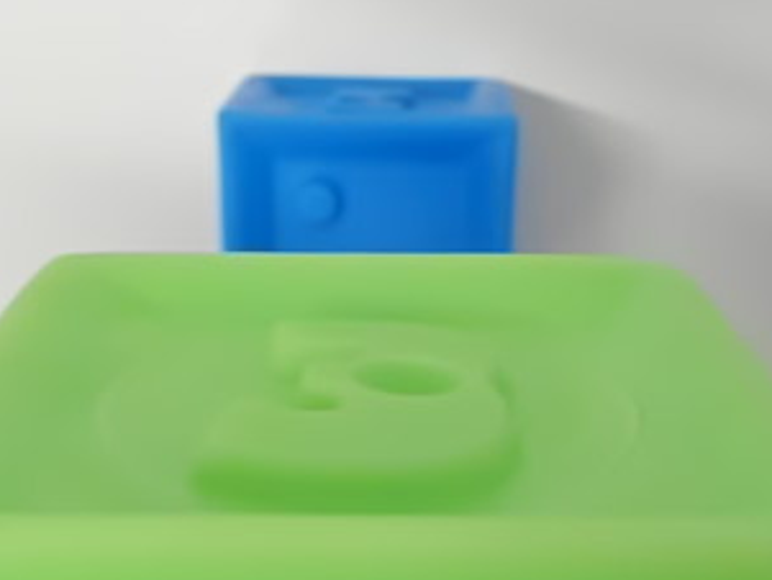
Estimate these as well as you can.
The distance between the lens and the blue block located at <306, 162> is 232 mm.
